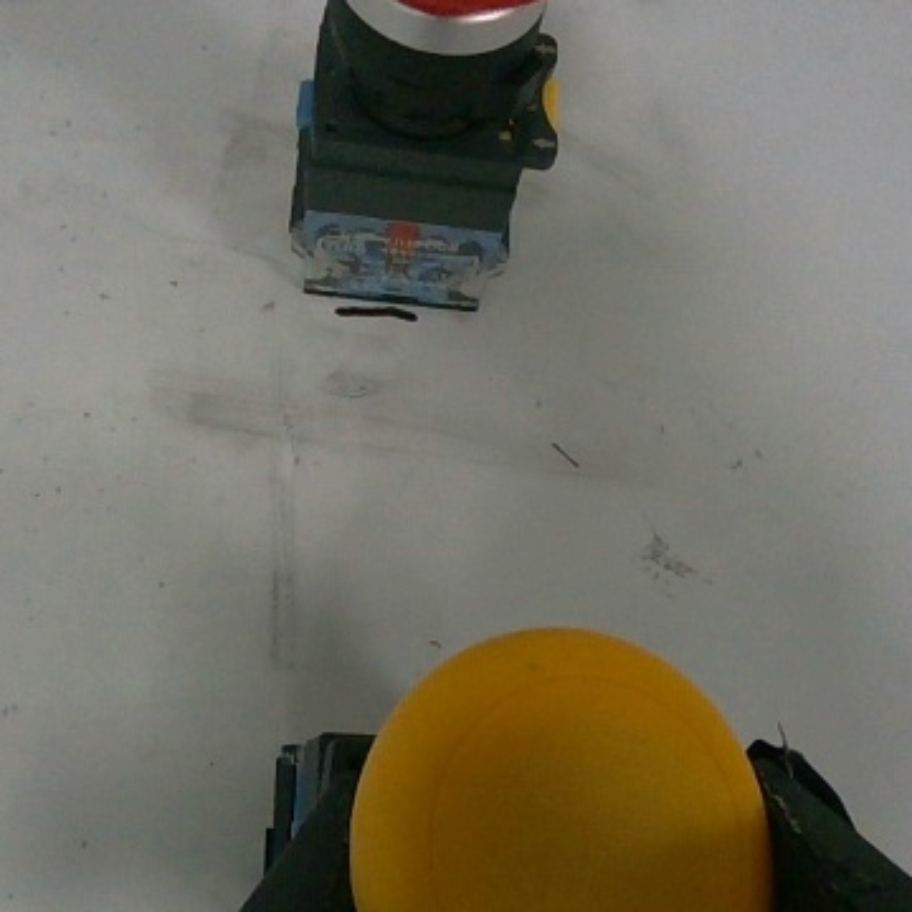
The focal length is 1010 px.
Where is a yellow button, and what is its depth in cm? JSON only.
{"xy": [561, 852], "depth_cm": 8.3}
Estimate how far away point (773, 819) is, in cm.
9.0
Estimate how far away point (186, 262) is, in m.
0.18
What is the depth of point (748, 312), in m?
0.20
